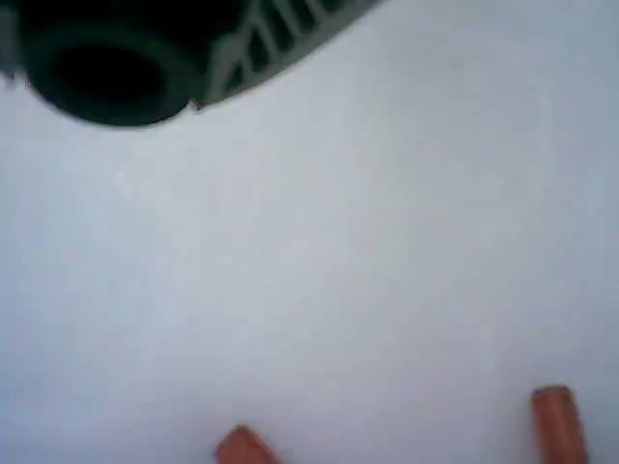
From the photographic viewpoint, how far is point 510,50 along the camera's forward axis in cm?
19.9

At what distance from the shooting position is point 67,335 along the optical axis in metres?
0.26

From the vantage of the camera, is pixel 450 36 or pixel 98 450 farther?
pixel 98 450

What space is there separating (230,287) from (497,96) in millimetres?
165

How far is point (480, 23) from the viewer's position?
0.20m

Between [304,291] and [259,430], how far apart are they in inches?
3.86

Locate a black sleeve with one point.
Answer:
[107, 72]

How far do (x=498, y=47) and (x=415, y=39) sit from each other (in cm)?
3.8

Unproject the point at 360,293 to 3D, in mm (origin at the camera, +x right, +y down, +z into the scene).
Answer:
(31, 37, 239)

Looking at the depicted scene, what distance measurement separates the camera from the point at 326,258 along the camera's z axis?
9.22 inches

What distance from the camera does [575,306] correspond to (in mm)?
237

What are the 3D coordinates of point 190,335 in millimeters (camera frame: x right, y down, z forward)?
(-65, 63, 252)

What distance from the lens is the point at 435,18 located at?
196 mm

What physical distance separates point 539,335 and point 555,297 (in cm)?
2.4

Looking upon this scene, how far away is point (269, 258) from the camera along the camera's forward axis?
0.23 m

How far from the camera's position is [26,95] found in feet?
0.71
